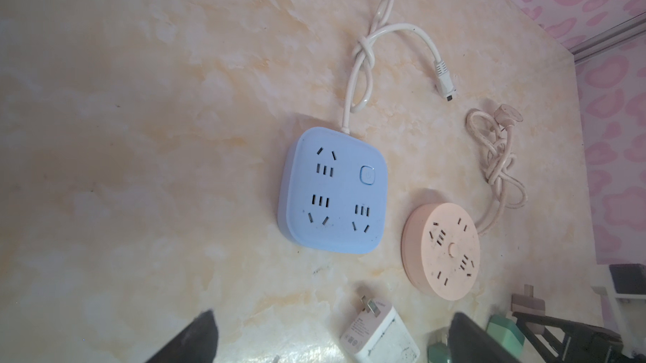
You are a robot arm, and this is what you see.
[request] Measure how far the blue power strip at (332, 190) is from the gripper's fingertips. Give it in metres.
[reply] 0.119
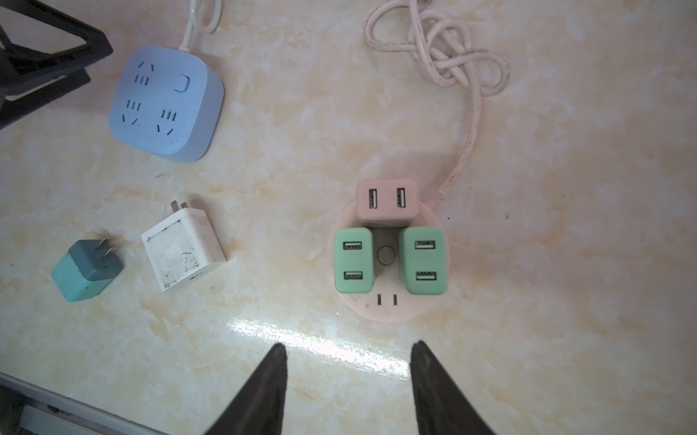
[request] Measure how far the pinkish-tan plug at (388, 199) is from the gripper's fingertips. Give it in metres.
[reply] 0.094
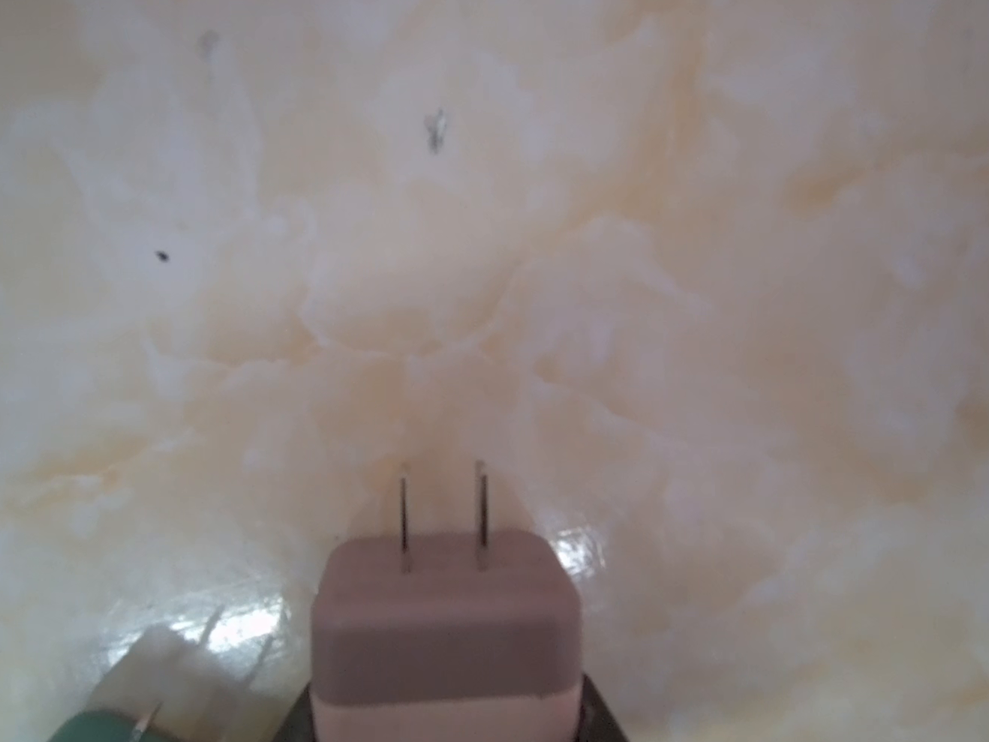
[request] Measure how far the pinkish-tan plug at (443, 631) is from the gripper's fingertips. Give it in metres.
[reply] 0.032
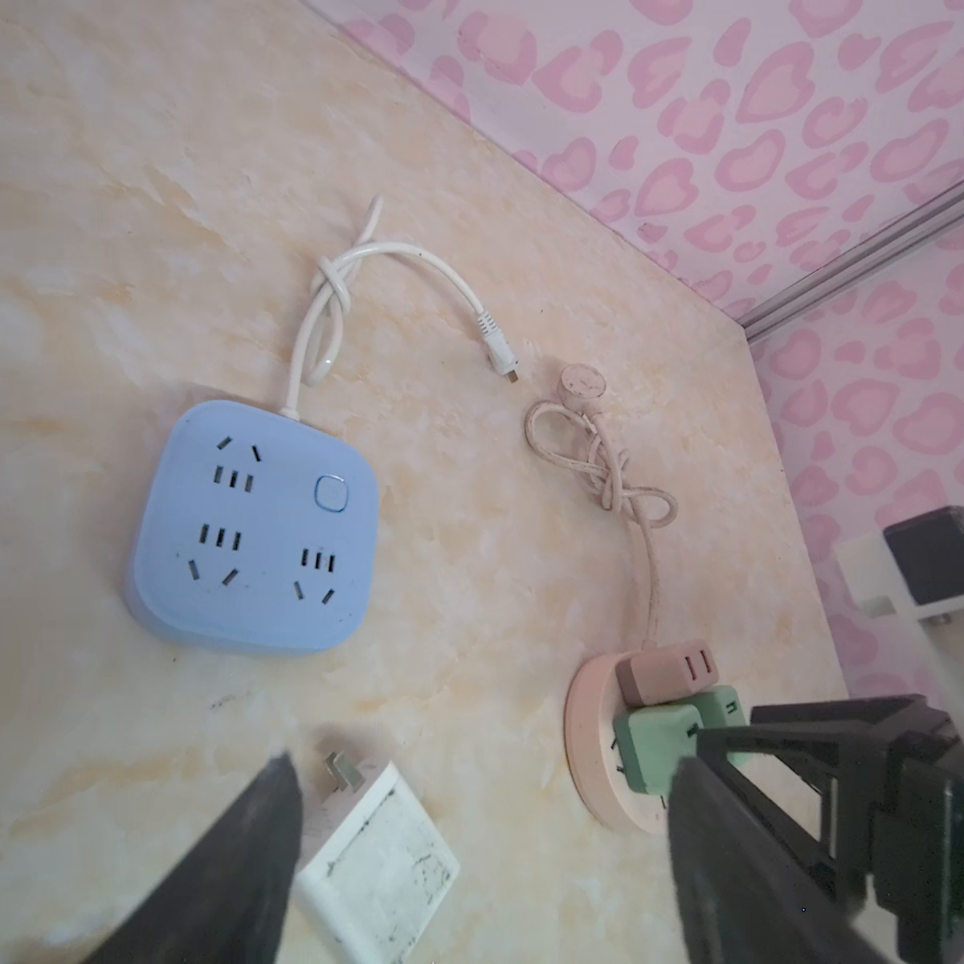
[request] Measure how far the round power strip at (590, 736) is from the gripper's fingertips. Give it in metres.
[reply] 0.250
